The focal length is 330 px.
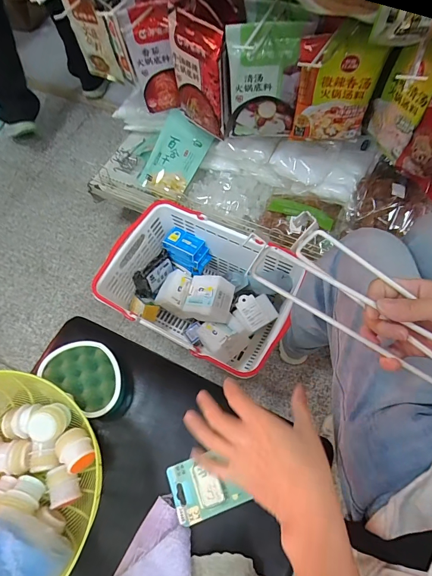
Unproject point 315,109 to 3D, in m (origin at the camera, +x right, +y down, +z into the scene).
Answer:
(0.195, -0.351, 0.658)

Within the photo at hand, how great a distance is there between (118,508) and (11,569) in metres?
0.126

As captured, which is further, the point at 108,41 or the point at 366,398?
the point at 108,41

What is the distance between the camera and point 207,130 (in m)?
0.805

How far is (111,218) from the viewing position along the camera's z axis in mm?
1135

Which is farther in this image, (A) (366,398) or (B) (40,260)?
(B) (40,260)

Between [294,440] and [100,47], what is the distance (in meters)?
0.871

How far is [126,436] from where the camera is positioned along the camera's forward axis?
18.17 inches

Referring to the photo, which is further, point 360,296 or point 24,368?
point 24,368

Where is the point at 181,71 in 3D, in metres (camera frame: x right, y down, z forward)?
(-0.073, -0.458, 0.705)

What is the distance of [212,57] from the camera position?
2.040 feet

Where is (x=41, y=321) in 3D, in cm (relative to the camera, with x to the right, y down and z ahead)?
(-51.9, 10.0, 99.5)

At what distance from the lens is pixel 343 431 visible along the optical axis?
1.380 ft

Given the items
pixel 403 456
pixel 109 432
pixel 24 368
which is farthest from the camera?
pixel 24 368

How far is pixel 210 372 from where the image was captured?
0.901m

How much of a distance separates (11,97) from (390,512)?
4.776ft

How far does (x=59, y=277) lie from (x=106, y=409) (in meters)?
0.727

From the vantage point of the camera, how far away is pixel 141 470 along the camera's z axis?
0.444m

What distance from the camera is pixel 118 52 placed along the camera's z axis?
2.377 ft

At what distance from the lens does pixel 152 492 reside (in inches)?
16.87

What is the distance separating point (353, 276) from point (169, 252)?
21.71 inches

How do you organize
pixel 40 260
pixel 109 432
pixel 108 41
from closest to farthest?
1. pixel 109 432
2. pixel 108 41
3. pixel 40 260

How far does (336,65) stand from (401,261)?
1.170 ft
